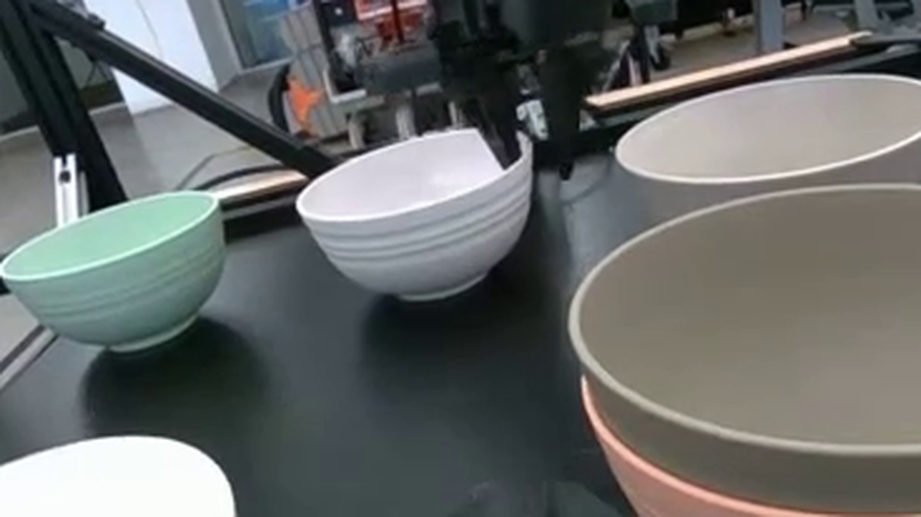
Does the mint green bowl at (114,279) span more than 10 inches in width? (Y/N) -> N
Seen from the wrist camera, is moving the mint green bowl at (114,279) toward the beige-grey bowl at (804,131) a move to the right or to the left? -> right
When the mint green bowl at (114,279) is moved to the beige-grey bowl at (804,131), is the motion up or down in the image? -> up
